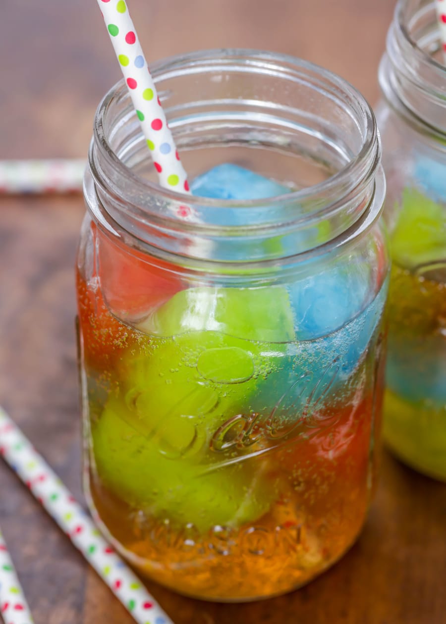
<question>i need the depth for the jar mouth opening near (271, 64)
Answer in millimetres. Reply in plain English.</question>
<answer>From where the picture was taken, the jar mouth opening near (271, 64) is about 349 mm away.</answer>
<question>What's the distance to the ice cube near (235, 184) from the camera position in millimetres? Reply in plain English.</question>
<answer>The depth at the ice cube near (235, 184) is 343 mm.</answer>
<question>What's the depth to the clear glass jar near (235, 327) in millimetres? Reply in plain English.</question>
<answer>Relative to the camera, the clear glass jar near (235, 327) sits at a depth of 314 mm.</answer>
